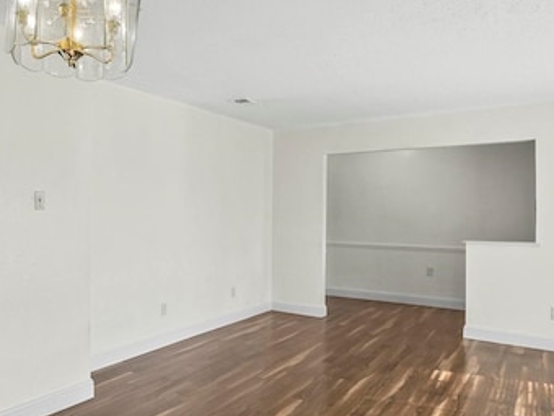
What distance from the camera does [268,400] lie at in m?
3.62

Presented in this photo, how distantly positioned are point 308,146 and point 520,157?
283 centimetres

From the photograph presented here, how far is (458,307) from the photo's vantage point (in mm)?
7354

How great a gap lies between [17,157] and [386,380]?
3.24 meters

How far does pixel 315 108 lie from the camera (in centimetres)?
545

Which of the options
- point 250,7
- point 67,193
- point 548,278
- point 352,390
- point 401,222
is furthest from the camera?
point 401,222

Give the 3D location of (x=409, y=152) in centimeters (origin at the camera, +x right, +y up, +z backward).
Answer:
(195, 84, -784)

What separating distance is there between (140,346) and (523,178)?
17.7 feet

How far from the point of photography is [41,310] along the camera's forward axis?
3.12 m

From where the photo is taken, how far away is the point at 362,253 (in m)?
8.08

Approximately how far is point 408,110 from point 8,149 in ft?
13.6

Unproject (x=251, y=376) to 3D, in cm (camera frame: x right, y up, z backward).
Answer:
(-22, -138, -413)

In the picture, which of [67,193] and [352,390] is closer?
[67,193]

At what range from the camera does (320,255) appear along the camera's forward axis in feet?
21.6

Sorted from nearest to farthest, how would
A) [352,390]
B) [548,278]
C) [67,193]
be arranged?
[67,193]
[352,390]
[548,278]

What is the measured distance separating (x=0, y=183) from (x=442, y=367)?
3.85m

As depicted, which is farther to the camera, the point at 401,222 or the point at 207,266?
the point at 401,222

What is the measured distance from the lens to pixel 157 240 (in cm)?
485

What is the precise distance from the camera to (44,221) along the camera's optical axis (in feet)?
10.3

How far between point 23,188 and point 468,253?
180 inches

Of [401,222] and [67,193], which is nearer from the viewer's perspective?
[67,193]

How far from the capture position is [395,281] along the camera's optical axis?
783cm

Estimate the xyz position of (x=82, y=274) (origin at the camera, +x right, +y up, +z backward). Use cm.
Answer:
(-139, -47, -342)
